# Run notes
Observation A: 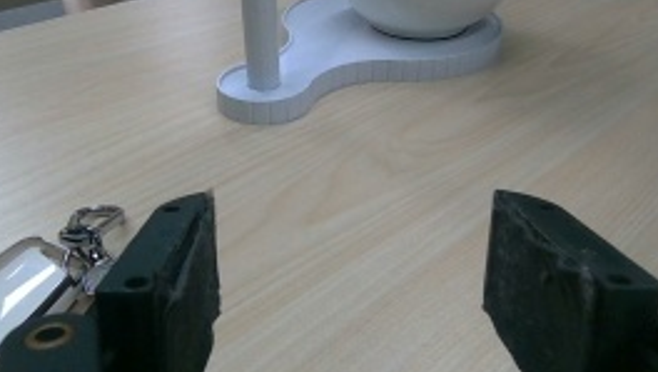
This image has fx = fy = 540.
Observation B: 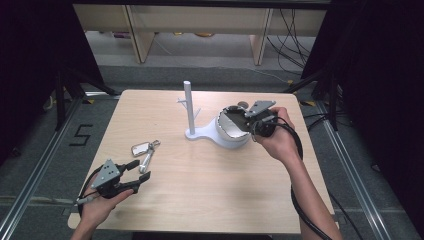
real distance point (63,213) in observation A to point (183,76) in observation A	15.1 centimetres
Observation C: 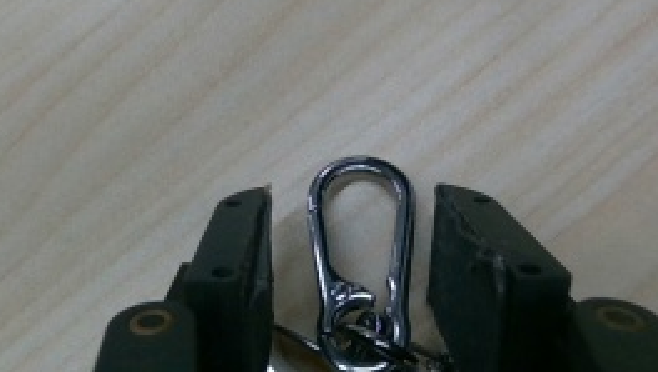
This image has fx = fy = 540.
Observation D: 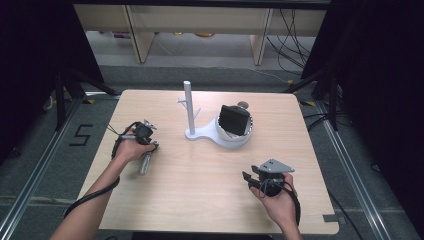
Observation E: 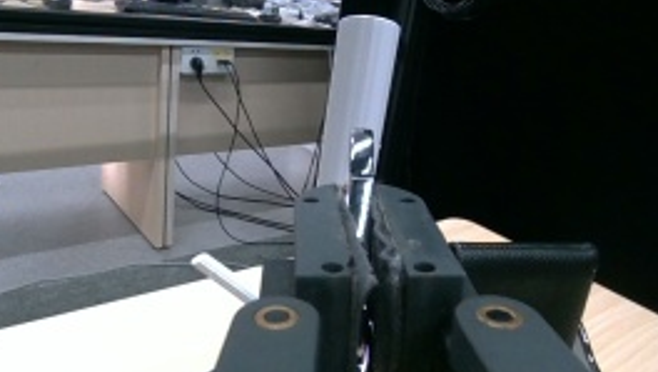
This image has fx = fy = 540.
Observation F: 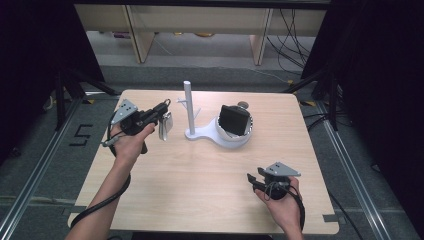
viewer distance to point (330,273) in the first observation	21.9 centimetres
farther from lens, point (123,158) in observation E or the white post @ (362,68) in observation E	point (123,158) in observation E
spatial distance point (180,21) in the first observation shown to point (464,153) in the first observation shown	28.2 centimetres
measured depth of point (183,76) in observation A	36.6 centimetres
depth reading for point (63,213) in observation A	24.5 centimetres
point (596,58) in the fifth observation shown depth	116.4 centimetres
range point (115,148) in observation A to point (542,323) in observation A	25.9 centimetres
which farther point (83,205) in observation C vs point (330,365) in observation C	point (83,205) in observation C
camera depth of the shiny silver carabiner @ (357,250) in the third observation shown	11.2 centimetres
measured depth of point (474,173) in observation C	11.6 centimetres
